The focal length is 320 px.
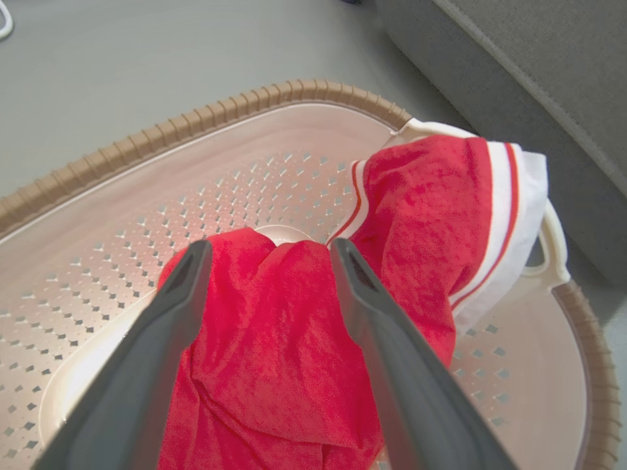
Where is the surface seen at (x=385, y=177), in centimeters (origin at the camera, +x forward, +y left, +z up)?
(16.8, -3.7, 3.0)

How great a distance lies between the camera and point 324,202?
239mm

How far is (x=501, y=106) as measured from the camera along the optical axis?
1.065 feet

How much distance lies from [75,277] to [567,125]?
382 millimetres

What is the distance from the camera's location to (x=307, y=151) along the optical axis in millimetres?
200

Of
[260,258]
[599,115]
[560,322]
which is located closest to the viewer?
[560,322]

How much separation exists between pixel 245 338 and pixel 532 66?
322mm

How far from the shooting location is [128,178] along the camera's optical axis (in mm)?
139

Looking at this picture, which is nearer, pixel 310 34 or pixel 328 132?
pixel 328 132

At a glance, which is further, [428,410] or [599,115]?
[599,115]

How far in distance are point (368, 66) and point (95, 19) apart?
35.0cm

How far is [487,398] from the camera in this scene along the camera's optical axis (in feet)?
0.624

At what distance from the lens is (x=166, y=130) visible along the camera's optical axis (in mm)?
137

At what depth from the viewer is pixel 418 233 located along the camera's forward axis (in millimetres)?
153

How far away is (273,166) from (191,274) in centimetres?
13.0

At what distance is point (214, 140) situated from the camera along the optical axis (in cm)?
16.0

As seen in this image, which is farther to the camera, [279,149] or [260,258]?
[260,258]

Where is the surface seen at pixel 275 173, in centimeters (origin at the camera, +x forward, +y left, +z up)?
(21.2, 2.5, 4.1)

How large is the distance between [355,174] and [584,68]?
0.710ft

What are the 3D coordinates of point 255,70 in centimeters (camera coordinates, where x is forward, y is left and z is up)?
(37.9, 7.0, 20.2)

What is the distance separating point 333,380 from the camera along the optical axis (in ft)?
0.649

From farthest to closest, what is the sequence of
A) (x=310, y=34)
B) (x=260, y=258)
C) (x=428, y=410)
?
(x=310, y=34), (x=260, y=258), (x=428, y=410)

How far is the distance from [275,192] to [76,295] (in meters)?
0.141
